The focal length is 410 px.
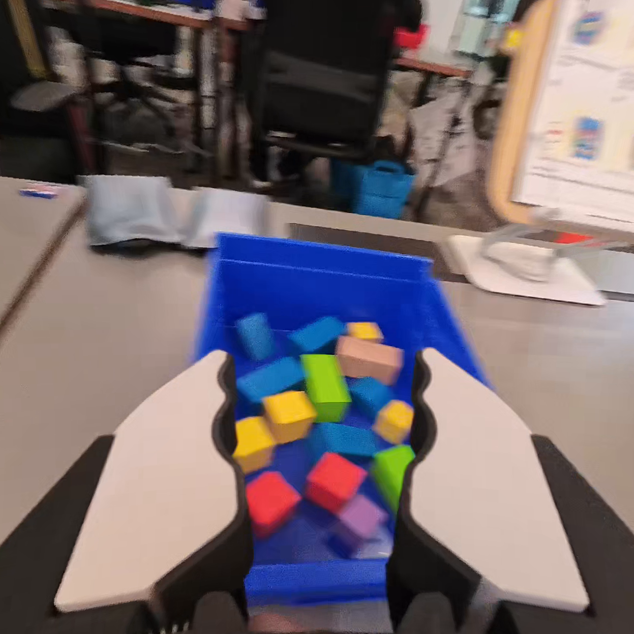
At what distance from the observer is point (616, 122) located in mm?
523

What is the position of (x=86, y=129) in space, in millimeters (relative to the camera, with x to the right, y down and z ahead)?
(-636, -492, 1258)

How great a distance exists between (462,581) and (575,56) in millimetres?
614

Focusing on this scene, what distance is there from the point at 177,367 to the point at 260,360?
7.9 cm

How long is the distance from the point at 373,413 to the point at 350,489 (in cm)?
9.9

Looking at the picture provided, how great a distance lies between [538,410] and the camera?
0.43 m

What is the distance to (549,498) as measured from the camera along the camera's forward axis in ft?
0.23

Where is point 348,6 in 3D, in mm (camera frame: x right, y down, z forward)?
(106, -970, 1514)

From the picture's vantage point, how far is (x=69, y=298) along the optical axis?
445mm

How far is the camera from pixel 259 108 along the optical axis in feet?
5.52

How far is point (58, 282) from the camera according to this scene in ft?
1.51

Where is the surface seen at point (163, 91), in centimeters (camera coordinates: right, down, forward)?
(-111.8, -158.5, 336.7)

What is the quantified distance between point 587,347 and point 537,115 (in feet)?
0.96

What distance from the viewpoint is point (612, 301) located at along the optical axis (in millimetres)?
656

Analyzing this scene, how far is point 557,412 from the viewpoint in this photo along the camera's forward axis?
429mm

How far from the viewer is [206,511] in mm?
68
